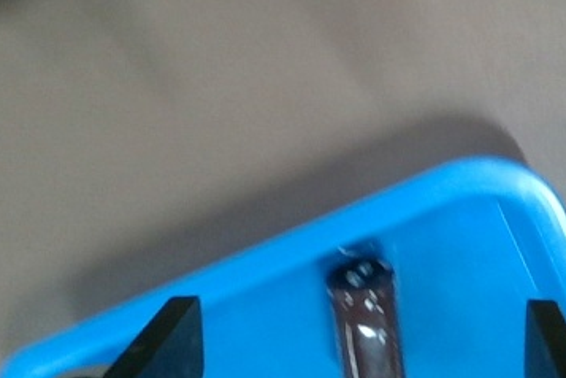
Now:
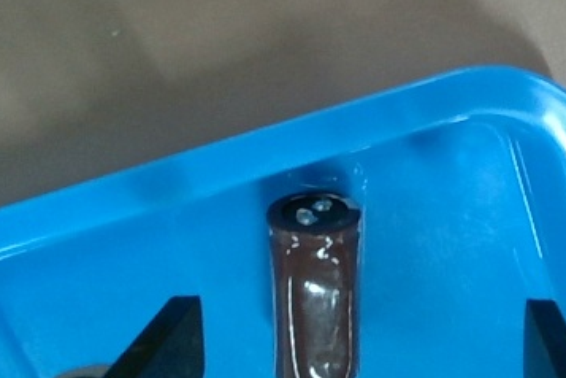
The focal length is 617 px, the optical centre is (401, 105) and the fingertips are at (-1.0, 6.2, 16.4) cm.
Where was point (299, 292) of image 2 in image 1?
[356, 335]
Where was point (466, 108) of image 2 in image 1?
[458, 189]
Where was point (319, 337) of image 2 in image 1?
[374, 367]
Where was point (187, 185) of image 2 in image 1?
[264, 267]
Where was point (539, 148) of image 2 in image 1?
[517, 211]
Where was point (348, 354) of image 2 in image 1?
out of view
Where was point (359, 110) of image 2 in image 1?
[383, 202]
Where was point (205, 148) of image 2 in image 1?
[273, 238]
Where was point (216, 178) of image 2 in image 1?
[285, 259]
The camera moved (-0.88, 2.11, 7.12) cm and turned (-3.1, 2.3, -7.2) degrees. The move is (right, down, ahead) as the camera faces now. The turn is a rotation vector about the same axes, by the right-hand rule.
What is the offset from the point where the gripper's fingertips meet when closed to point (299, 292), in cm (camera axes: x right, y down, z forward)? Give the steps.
In image 1: (356, 335)
Lens distortion: small
Without the rotation = (356, 335) rotated by (3.1, -2.3, 7.2) degrees = (306, 290)
Shift in x = 306 - 299 = 7 px, too small to triangulate
Depth ≈ 18.8 cm
Right of the camera = (x - centre x) · depth / focal length = (299 - 401) · 18.8 / 617 = -3.1 cm
Down from the camera = (y - centre y) · depth / focal length = (292 - 105) · 18.8 / 617 = 5.7 cm
Offset = (right, down, depth) - fingertips = (-3.1, 5.7, 18.8) - (-1.0, 6.2, 16.4) = (-2.1, -0.5, 2.4) cm
Is that point where the fingertips would close? no
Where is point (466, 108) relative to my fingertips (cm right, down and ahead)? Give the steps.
In image 1: (458, 189)
Lens distortion: small
Without the rotation = (458, 189) rotated by (3.1, -2.3, 7.2) degrees = (424, 160)
Shift in y = 160 - 108 = 52 px
Pixels from centre = 160 - 105 = 55 px
Depth = (focal length · move down - pixels from centre · move ahead) / shift = (617 · 2.11 - 55 · 7.12) / 52 = (1301.87 - 391.6) / 52 = 910.27 / 52 = 17.5 cm
Right of the camera = (x - centre x) · depth / focal length = (466 - 401) · 17.5 / 617 = 1.8 cm
Down from the camera = (y - centre y) · depth / focal length = (108 - 105) · 17.5 / 617 = 0.1 cm
Offset = (right, down, depth) - fingertips = (1.8, 0.1, 17.5) - (-1.0, 6.2, 16.4) = (2.8, -6.1, 1.1) cm
Is that point where the fingertips would close? no
